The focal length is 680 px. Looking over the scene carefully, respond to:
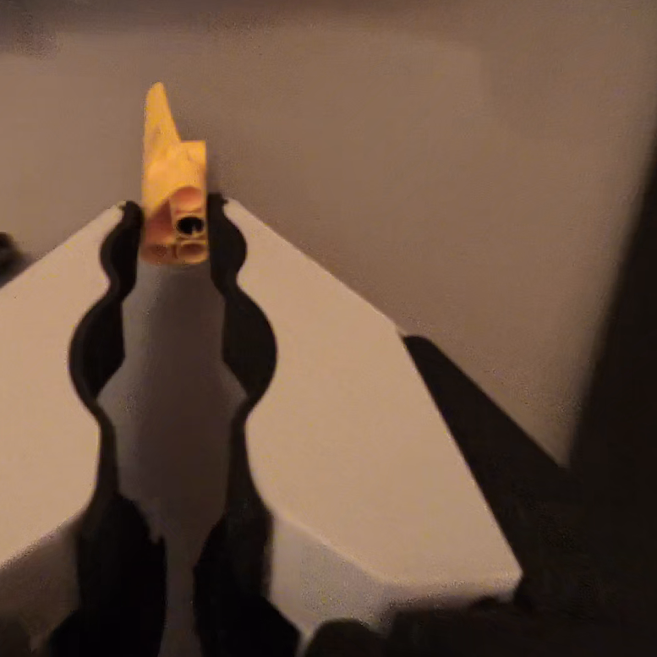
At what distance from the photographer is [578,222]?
211mm

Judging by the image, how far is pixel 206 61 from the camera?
191 mm

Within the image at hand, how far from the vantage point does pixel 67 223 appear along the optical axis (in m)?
0.163

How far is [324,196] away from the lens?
0.189 metres

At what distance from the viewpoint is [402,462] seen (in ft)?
0.269

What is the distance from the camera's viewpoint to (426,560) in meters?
0.073

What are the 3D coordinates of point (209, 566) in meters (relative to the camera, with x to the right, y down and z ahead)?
(-0.028, 0.051, 0.150)

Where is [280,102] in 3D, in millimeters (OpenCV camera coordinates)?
(-16, -66, 194)

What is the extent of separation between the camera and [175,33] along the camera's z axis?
191mm

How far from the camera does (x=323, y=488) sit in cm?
7.7

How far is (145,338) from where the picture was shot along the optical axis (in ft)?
0.527
